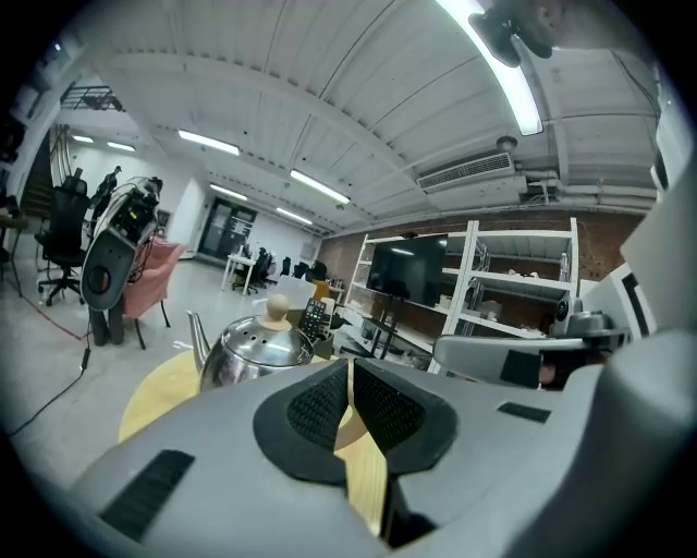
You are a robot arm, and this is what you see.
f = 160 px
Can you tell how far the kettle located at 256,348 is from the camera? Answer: About 0.13 metres.
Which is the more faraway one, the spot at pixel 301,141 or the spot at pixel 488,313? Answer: The spot at pixel 301,141.
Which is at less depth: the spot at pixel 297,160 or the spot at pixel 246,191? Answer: The spot at pixel 297,160.
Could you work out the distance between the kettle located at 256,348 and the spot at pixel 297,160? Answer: About 3.58 metres.
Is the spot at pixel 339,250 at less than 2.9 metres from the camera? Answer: No.
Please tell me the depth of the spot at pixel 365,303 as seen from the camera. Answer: About 2.70 metres.
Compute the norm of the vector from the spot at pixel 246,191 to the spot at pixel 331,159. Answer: About 3.43 metres.
